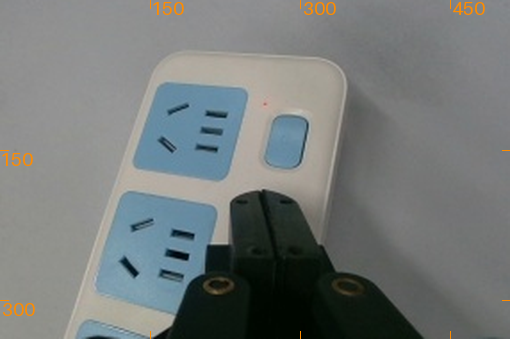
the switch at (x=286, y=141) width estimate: 1.1 cm
